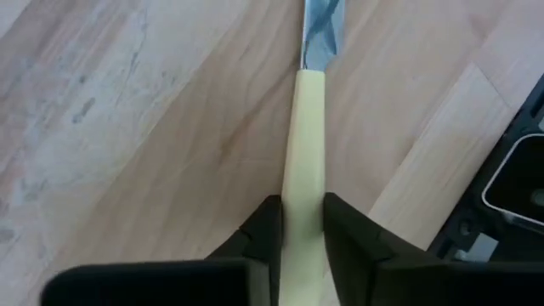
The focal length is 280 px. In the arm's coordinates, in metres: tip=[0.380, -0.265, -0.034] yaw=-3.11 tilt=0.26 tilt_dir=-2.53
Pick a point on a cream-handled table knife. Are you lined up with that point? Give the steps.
Cream-handled table knife: pixel (303, 192)
Spot straight below the gripper: (299, 203)
Gap right in the picture ≈ -0.001 m
Gap up in the picture ≈ 0.006 m
Picture right, in the arm's axes = (cos(yaw), sin(yaw)) = (cos(-3.11), sin(-3.11)) = (-1.000, -0.032)
Picture up, in the arm's axes = (-sin(yaw), cos(yaw)) = (0.032, -1.000)
Move = gap right · picture right + gap up · picture up = -0.001 · (-1.000, -0.032) + 0.006 · (0.032, -1.000) = (0.001, -0.006) m
New position = tip + move = (0.380, -0.265) + (0.001, -0.006) = (0.381, -0.271) m
Length of the move = √(0.001² + (-0.006)²) = 0.006 m
Lined up (within 0.02 m)? 0.006 < 0.02, so yes
